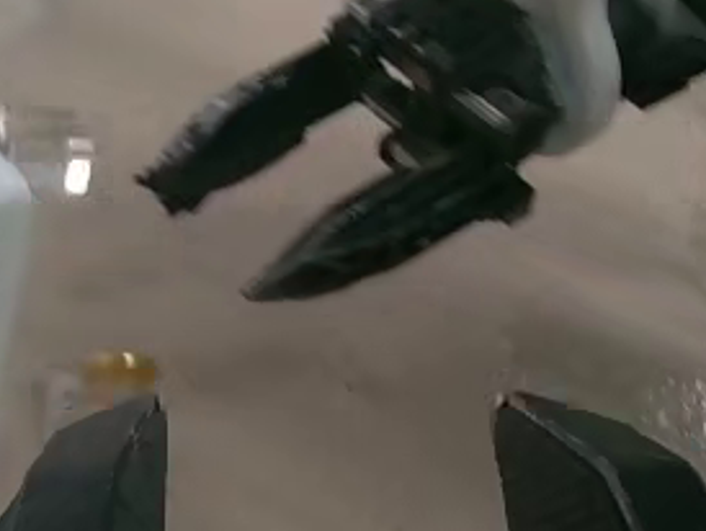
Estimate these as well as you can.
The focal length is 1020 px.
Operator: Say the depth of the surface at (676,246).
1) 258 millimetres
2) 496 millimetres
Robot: 2
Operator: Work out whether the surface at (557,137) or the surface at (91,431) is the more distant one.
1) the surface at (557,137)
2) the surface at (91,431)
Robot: 1
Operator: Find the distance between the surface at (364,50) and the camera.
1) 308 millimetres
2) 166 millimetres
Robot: 1
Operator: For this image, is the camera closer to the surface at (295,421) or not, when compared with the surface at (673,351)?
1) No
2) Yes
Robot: 2
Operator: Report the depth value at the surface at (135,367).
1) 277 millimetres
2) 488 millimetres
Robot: 1
